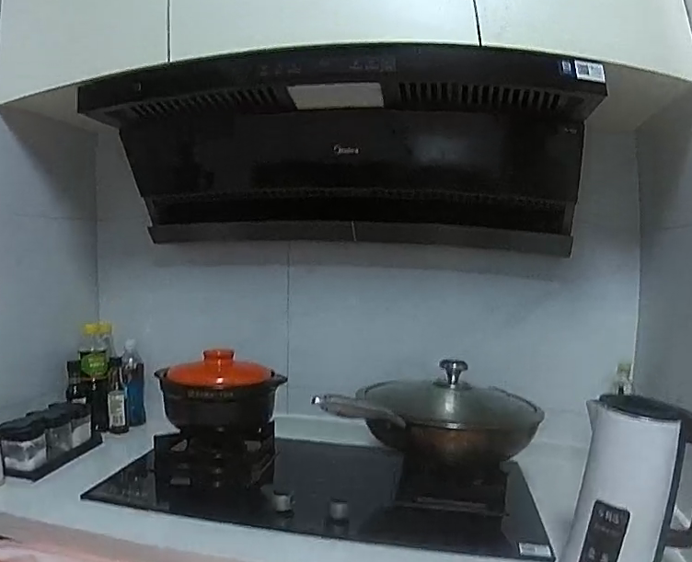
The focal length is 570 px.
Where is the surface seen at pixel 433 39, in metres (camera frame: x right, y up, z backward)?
(0.143, 0.353, -0.763)

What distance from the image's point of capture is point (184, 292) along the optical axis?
1171 millimetres

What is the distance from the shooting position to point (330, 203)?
1.049 meters

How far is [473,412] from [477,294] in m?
0.378

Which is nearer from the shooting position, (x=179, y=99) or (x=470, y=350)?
(x=179, y=99)

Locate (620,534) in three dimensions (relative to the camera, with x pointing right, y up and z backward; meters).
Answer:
(0.327, -0.251, -0.540)

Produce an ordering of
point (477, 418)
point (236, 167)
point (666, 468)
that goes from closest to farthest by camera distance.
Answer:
1. point (666, 468)
2. point (477, 418)
3. point (236, 167)

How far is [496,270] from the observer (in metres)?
1.103

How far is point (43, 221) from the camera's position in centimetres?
99.3

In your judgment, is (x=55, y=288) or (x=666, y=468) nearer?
(x=666, y=468)

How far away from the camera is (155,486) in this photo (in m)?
0.788

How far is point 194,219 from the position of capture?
42.90 inches

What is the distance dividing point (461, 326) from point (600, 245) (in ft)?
1.128

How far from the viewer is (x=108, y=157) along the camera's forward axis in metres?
1.191

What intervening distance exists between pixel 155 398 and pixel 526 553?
86.4 cm

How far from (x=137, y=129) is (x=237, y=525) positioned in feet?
2.339

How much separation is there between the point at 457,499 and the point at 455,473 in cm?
4.5

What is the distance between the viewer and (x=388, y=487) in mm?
854

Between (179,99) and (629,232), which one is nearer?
(179,99)

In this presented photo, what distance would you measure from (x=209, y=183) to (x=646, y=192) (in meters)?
0.844

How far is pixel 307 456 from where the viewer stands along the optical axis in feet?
3.219

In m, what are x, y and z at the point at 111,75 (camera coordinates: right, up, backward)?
(-0.350, 0.355, -0.829)

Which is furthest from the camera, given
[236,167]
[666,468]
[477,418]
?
[236,167]
